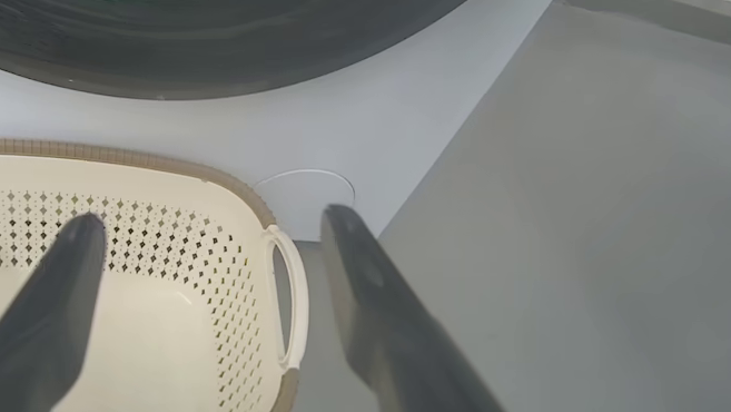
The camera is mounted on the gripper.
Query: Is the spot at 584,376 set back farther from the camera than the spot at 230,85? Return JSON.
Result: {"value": true}
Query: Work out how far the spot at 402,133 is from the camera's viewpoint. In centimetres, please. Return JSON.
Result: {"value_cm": 45.4}
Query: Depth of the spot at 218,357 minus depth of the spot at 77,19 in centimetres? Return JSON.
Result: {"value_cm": 18.4}
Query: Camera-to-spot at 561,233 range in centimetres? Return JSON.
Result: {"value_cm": 73.3}
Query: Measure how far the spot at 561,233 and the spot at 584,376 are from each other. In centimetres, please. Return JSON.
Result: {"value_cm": 18.9}
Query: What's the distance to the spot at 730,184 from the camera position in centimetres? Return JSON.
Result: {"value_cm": 97.8}
